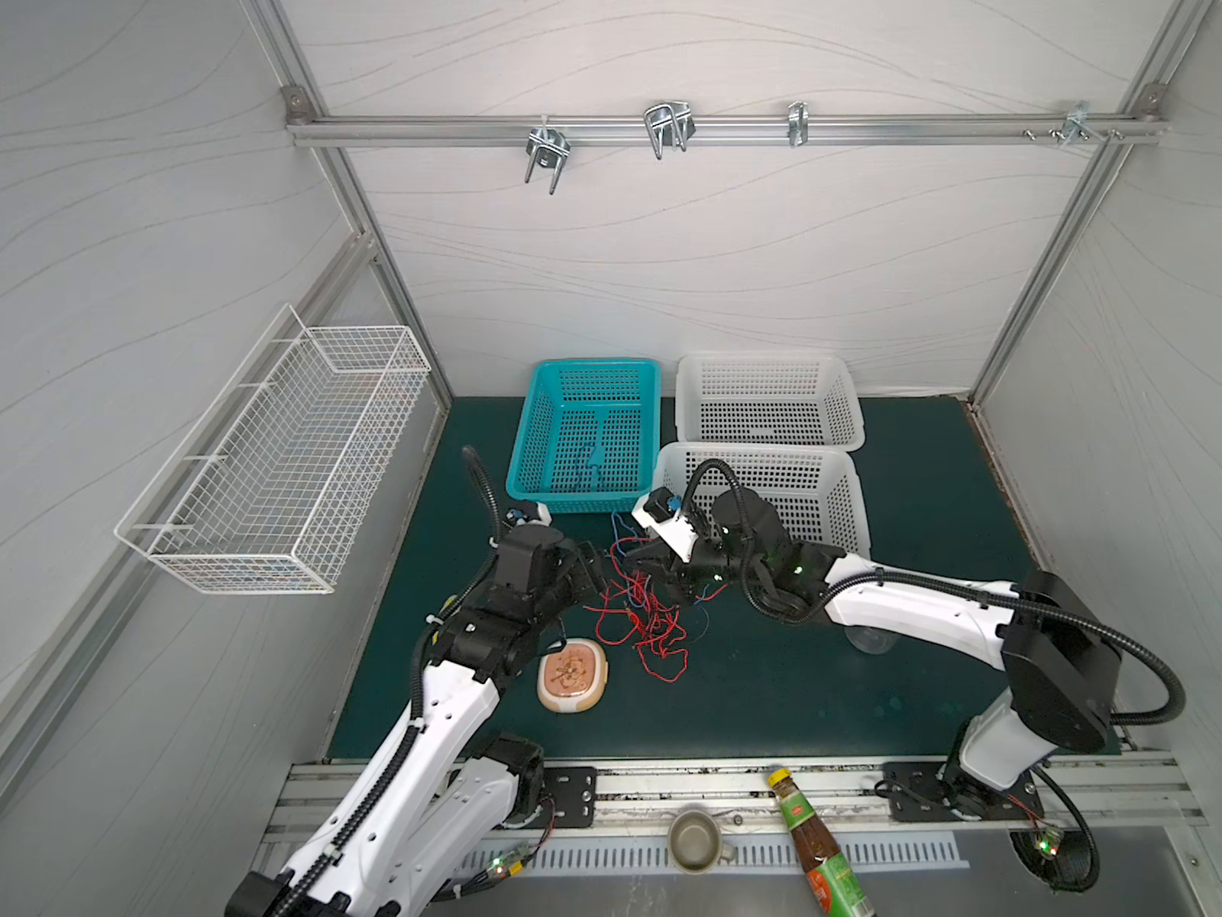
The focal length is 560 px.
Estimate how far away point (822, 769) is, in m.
0.788
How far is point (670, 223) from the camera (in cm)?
94.2
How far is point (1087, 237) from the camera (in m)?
0.952
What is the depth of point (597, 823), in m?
0.736
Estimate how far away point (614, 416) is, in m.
1.207
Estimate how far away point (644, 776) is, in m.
0.781
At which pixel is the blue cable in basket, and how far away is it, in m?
(606, 458), 1.134 m
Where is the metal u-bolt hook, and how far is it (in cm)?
(550, 147), 83.2 cm
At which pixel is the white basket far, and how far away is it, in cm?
(801, 400), 123.3 cm
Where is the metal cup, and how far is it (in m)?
(696, 846), 0.712 m
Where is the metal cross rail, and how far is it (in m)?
(301, 131), 0.789 m
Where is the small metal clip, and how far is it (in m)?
(798, 127), 0.803 m
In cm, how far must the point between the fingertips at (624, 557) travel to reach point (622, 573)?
8.0
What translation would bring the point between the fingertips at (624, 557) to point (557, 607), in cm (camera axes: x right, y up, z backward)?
-6.5, -3.8, 10.3
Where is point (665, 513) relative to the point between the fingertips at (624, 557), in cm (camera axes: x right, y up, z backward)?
6.0, 7.1, 9.8
